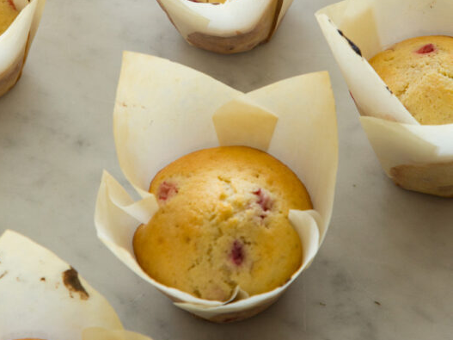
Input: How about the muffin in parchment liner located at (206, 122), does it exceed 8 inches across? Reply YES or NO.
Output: NO
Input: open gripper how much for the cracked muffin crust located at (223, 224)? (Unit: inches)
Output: 2.8
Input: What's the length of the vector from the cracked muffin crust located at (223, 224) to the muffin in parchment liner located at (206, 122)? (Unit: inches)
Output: 2.0
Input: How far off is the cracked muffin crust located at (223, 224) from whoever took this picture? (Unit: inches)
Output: 20.0
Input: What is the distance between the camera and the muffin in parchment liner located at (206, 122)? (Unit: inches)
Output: 21.3
